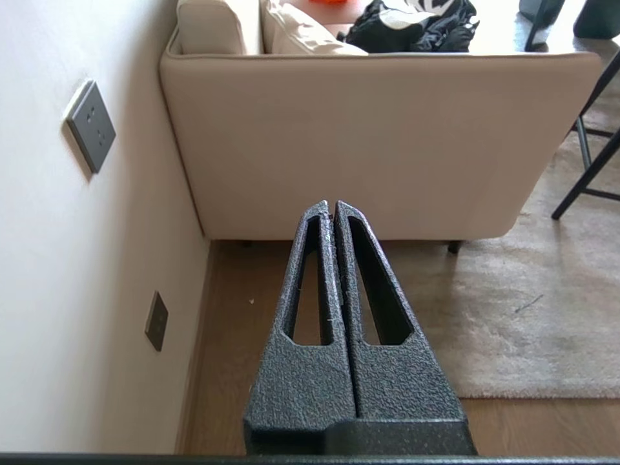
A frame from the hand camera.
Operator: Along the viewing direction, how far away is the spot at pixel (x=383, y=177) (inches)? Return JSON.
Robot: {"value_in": 38.8}
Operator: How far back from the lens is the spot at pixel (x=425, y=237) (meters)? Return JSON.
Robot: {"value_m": 1.164}
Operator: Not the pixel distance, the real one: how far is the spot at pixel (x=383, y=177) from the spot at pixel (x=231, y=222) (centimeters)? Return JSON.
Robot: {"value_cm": 40.3}
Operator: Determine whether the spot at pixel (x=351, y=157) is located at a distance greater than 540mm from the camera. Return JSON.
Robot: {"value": true}
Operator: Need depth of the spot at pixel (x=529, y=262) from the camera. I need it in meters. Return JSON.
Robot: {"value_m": 1.304}
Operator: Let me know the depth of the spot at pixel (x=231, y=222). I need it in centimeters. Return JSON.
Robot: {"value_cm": 109.4}
